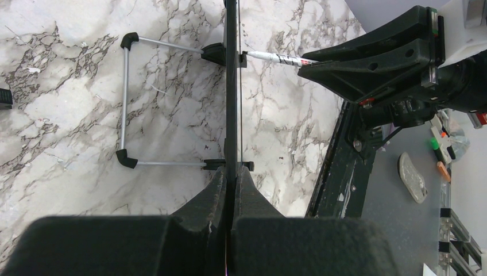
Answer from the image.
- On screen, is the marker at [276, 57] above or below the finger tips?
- above
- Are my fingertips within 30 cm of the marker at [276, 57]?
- yes
